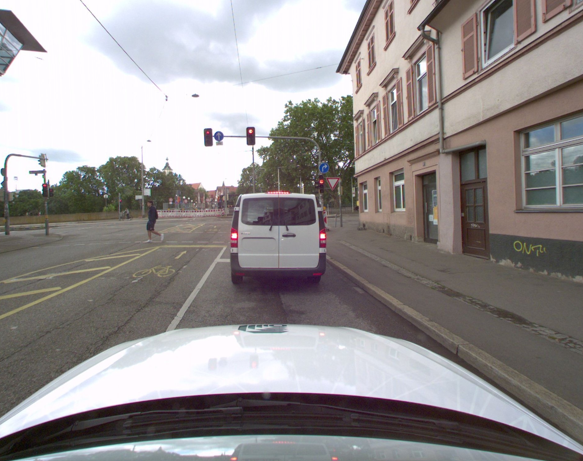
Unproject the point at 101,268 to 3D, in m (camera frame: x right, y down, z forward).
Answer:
(-4.97, 0.98, 7.37)

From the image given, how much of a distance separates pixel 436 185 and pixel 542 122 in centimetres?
373

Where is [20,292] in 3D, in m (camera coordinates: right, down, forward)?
(-5.18, 1.16, 5.23)

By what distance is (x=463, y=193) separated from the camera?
950 centimetres

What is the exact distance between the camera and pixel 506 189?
7653 mm

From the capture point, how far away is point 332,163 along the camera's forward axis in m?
44.5

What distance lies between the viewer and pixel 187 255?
375 inches

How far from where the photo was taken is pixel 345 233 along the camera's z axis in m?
16.1

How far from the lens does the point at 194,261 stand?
8510 mm

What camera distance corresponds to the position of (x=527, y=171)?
7276 mm

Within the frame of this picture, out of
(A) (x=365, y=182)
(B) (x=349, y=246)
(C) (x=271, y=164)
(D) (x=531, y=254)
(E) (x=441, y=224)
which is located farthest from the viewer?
(C) (x=271, y=164)

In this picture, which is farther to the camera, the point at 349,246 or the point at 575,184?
the point at 349,246

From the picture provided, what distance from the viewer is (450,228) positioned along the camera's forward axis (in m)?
9.80

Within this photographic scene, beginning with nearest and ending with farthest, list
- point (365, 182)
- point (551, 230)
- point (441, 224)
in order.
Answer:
point (551, 230) → point (441, 224) → point (365, 182)

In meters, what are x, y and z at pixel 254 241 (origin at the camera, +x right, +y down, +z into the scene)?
(-0.73, 0.19, 5.54)

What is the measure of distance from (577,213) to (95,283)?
9518 millimetres

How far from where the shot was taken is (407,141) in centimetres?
1236

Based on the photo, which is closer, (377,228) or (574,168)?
(574,168)

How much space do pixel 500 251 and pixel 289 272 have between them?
223 inches

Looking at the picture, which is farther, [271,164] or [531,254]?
[271,164]

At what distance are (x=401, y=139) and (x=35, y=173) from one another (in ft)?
66.0

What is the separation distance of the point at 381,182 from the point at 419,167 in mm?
4021

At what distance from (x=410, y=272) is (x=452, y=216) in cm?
343
